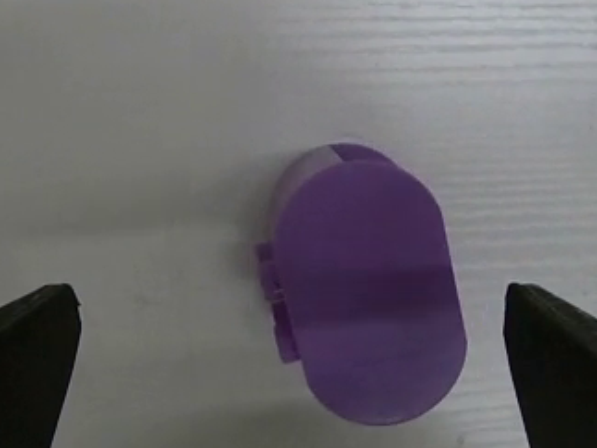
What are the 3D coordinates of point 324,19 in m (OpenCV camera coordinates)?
(0.006, -0.050, 0.176)

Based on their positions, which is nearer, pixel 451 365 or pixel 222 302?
pixel 451 365

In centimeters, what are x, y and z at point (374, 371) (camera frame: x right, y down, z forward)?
(1.7, 3.3, 16.3)

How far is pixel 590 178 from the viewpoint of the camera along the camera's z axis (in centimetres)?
19.1

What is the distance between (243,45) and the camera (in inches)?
6.95

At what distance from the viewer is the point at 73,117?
0.177 meters

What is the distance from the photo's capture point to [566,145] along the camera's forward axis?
18.8cm

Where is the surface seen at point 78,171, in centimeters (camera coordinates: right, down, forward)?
(-5.5, -1.3, 18.1)

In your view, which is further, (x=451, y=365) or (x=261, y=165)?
(x=261, y=165)

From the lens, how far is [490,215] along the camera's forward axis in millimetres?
191

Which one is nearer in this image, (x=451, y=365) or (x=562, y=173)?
(x=451, y=365)

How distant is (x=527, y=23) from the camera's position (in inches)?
7.08

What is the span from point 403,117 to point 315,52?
0.028 m

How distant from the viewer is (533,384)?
130 millimetres

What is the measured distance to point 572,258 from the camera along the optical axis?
19.5 centimetres

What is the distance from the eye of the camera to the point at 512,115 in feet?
0.607

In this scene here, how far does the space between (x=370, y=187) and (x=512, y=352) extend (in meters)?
0.045

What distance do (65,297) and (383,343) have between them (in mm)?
69

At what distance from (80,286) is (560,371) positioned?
0.122m

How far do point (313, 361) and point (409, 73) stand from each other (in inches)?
2.96

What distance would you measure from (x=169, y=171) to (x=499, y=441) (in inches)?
4.75
